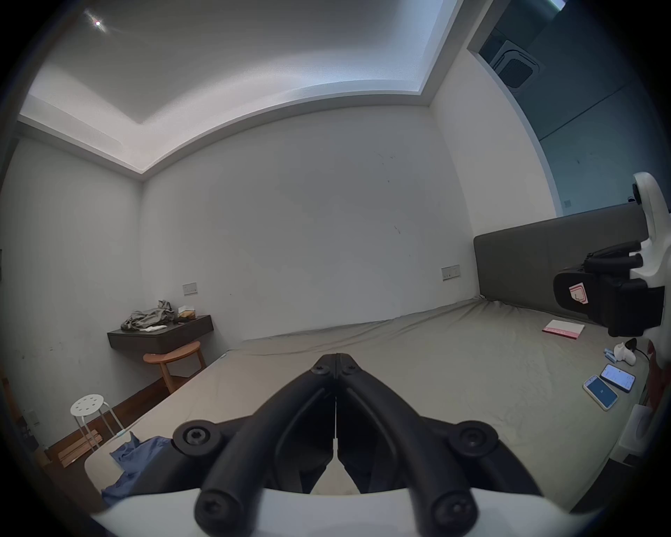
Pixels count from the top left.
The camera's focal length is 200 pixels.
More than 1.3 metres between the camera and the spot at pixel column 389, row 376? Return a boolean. False
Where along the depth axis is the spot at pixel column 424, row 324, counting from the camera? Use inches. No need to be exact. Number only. 45
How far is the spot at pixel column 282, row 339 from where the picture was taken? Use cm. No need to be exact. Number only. 135
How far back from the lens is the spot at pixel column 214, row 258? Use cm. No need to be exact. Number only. 145
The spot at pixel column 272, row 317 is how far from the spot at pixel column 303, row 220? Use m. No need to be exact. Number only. 0.78
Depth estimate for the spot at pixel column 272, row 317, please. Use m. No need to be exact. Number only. 1.45
